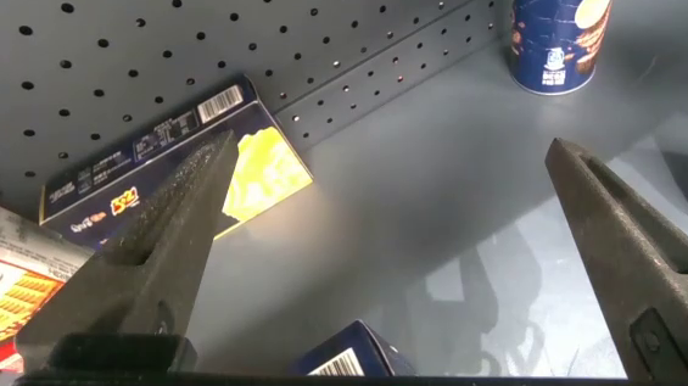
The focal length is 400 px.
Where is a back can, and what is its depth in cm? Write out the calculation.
Location: (561, 21)
Edges: (511, 17), (606, 22)
Size in pixels = sqrt((606 - 511)^2 + (22 - 17)^2) = 95 px
Physical size ≈ 6.5 cm
Distance = focal length * physical size / size in pixels = 400 * 6.5 / 95 = 27.4 cm
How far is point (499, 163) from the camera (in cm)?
31.2
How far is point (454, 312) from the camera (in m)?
0.26
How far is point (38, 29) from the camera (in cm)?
21.6
